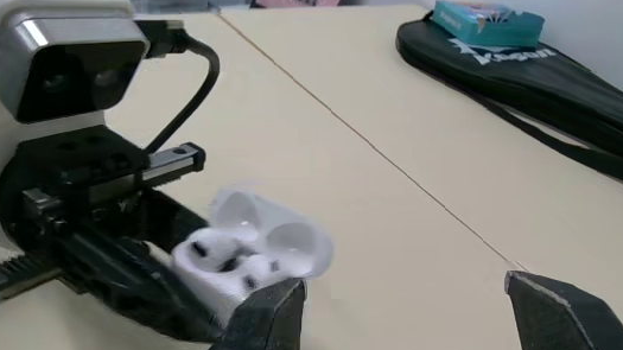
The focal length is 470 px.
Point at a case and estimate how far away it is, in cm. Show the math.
Pixel: (248, 255)
Edges: (200, 299), (293, 212)
Span in the image = √((293 − 200)² + (299 − 212)²) = 127 px
Real span ≈ 4.2 cm
Depth = focal length × real span / span in the image = 470 × 4.2 / 127 = 15.5 cm
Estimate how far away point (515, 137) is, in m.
0.551
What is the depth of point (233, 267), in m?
0.158
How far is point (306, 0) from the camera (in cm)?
110.6
